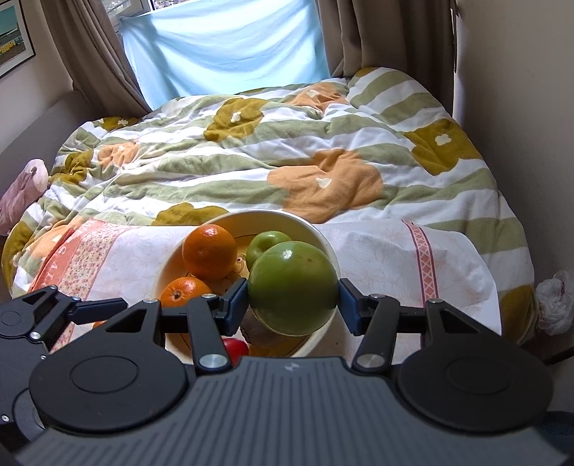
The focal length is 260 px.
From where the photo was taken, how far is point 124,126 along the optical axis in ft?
4.23

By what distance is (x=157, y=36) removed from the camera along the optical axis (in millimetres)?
1150

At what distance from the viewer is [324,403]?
0.144 ft

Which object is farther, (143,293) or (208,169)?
(208,169)

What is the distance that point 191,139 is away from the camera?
3.075 ft

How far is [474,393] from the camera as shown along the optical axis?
3.8 cm

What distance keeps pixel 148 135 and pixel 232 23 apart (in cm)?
74.4

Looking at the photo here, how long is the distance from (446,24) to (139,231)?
133.6cm

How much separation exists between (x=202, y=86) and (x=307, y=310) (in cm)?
160.3

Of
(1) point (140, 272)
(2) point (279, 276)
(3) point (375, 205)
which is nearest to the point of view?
(2) point (279, 276)

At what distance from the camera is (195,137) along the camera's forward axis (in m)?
0.94

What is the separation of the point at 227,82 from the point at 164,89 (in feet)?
1.44

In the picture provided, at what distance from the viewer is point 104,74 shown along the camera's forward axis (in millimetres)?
1121

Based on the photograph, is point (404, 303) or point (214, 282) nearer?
point (404, 303)

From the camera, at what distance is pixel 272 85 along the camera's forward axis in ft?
4.42

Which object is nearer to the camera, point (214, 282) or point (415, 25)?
point (214, 282)

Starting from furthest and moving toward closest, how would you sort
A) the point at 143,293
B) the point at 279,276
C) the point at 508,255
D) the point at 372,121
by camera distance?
the point at 372,121 > the point at 508,255 > the point at 143,293 > the point at 279,276

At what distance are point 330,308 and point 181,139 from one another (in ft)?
3.28

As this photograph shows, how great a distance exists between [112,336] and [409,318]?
0.10m

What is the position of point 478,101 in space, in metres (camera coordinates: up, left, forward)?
(0.485, -0.766, 0.806)

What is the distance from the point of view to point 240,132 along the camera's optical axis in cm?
86.1

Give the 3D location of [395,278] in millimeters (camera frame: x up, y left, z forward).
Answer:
(-61, -111, 261)

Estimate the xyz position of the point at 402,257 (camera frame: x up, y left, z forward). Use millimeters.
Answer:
(-40, -122, 272)
